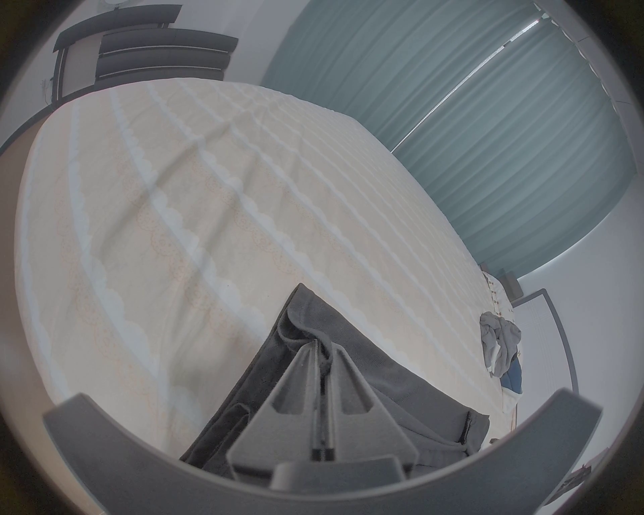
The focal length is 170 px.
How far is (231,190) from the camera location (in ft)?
0.55

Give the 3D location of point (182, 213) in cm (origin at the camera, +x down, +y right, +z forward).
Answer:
(-4.0, -12.3, 12.8)

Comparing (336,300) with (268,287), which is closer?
(268,287)

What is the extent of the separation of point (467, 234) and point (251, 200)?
1761 mm

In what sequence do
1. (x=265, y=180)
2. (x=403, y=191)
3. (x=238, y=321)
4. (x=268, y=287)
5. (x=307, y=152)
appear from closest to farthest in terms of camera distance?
(x=238, y=321) → (x=268, y=287) → (x=265, y=180) → (x=307, y=152) → (x=403, y=191)

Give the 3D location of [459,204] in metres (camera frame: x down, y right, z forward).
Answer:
(-0.450, 1.163, 1.180)

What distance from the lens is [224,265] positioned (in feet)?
0.44

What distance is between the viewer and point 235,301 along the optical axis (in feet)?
0.41

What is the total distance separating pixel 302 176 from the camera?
0.824ft

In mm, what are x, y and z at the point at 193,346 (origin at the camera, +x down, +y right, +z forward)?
(60, -86, 93)

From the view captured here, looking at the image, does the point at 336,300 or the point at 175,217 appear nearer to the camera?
the point at 175,217

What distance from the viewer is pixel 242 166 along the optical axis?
19.2 cm

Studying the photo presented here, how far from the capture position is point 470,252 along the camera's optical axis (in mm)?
1321

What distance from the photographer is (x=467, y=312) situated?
1.357 feet

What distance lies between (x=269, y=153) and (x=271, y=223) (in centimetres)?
13.8

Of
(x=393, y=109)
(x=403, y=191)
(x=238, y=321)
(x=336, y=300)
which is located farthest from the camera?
(x=393, y=109)

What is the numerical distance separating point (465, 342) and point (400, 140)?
147.8cm

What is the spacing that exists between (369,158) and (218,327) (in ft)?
2.07

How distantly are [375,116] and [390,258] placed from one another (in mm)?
1524

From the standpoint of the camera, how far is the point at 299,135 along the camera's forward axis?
0.33 metres

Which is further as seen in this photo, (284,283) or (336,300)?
(336,300)

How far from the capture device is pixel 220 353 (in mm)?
101

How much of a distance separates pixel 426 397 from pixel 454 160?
157.8 centimetres
